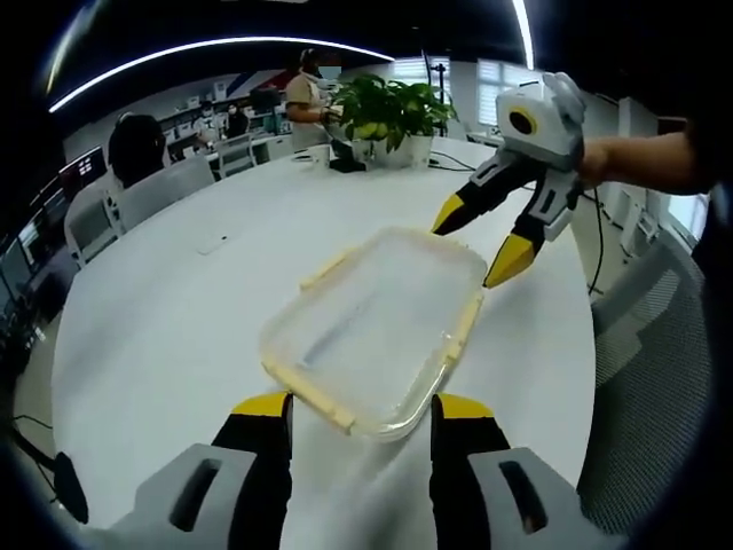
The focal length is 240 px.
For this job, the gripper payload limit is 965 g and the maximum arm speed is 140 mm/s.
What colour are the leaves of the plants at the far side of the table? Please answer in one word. Green
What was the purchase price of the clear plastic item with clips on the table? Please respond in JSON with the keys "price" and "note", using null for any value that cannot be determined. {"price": null, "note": "The purchase price cannot be determined from the photo."}
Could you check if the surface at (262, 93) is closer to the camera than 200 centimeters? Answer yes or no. No.
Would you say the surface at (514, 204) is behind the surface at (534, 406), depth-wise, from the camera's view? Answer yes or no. Yes.
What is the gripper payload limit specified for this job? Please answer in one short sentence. The gripper payload limit is 965 g.
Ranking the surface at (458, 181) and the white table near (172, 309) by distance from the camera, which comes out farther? The surface at (458, 181).
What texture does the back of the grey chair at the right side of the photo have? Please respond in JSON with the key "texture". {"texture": "mesh"}
